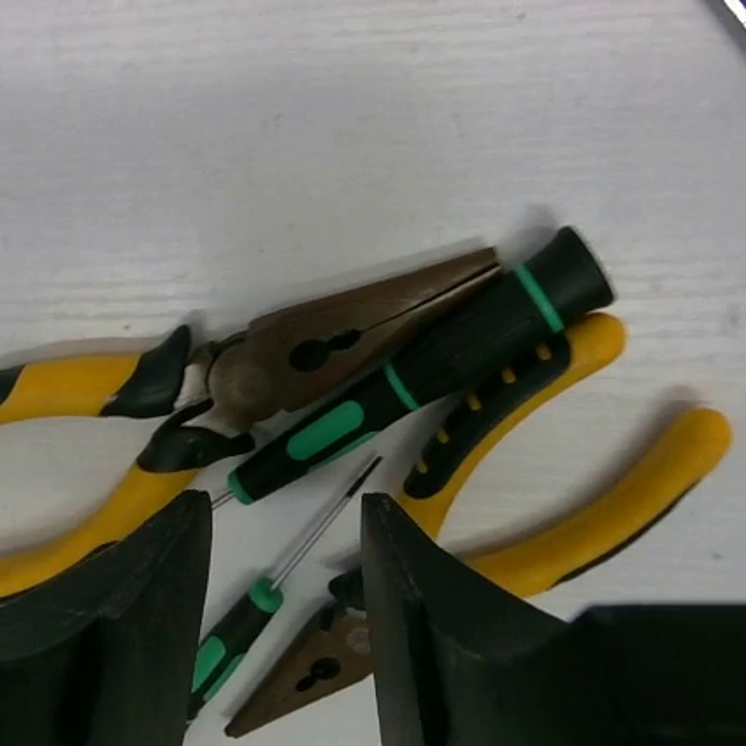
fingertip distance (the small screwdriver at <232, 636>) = 0.057 meters
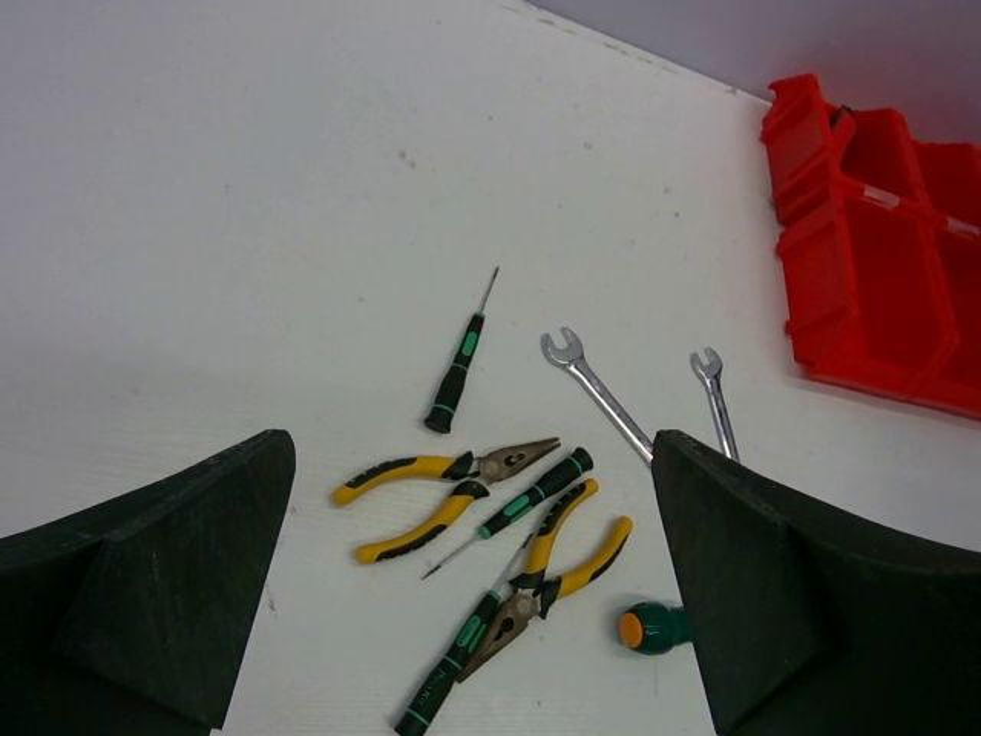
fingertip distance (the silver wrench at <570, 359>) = 0.329 meters
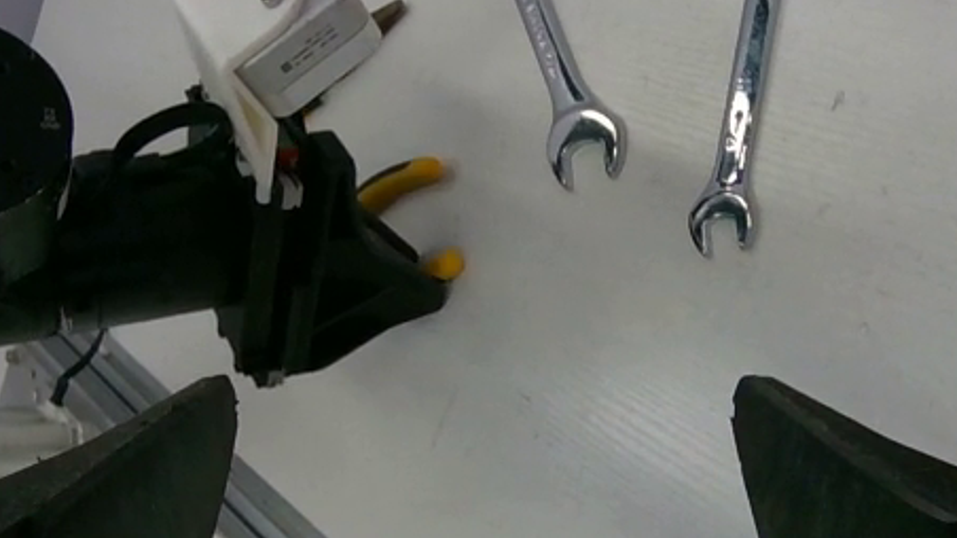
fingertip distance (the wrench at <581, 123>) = 0.214 meters
